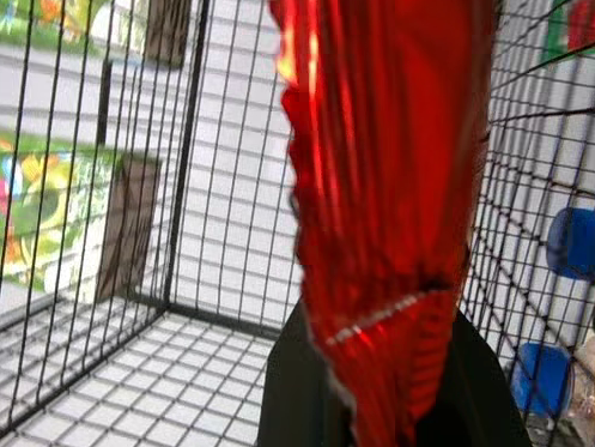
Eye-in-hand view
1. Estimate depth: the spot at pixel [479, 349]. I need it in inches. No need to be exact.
About 3 inches.
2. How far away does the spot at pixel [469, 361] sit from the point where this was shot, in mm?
About 68 millimetres.
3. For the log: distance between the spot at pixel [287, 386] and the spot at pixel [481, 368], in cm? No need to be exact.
About 3 centimetres.
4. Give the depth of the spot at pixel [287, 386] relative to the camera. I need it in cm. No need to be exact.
About 6 centimetres.
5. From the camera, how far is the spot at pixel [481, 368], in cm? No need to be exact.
About 7 centimetres.
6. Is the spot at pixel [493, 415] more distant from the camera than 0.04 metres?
Yes.
